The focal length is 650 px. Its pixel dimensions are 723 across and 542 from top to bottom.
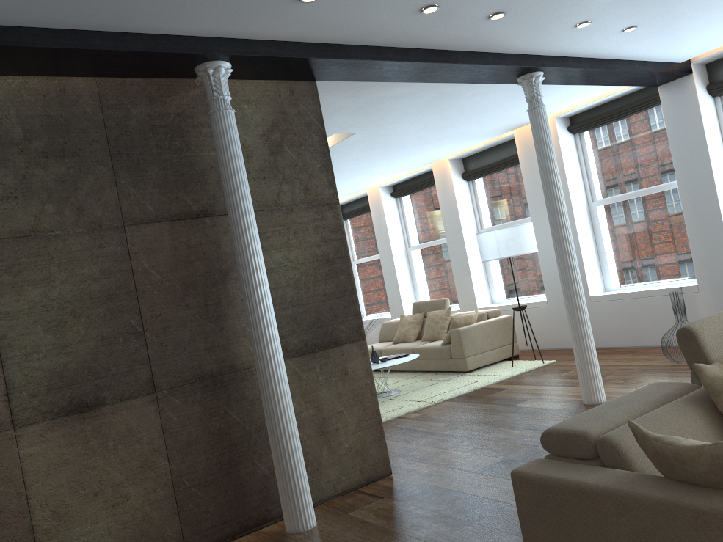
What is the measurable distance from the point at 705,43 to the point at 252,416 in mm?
5388

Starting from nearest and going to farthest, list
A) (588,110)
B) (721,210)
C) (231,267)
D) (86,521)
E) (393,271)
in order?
(86,521), (231,267), (721,210), (588,110), (393,271)

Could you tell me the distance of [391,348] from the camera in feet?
31.1

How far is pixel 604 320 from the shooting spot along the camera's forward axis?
8.17 meters

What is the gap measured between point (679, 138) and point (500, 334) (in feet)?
10.4

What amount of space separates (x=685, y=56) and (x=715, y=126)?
94cm

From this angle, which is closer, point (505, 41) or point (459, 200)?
point (505, 41)

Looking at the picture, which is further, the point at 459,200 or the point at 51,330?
the point at 459,200

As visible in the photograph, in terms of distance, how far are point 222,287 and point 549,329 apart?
592 cm

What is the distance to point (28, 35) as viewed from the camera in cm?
328

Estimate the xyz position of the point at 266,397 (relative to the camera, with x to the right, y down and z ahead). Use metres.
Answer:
(-0.58, 0.77, 3.94)

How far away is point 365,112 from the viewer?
6.25 metres

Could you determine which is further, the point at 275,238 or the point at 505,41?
the point at 505,41

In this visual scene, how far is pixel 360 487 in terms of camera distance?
14.8ft

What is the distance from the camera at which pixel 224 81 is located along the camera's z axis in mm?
4006

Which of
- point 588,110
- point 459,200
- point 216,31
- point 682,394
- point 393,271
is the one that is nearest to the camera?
point 682,394

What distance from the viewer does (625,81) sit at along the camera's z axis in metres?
6.64

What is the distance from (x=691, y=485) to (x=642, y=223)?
6463 millimetres

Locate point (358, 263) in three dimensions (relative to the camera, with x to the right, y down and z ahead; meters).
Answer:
(-0.06, -0.15, 13.02)

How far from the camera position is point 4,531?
10.9 feet

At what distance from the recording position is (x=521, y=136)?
28.9 feet

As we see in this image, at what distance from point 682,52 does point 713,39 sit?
0.29 meters

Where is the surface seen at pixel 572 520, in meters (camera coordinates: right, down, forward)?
(0.74, 0.87, 2.28)
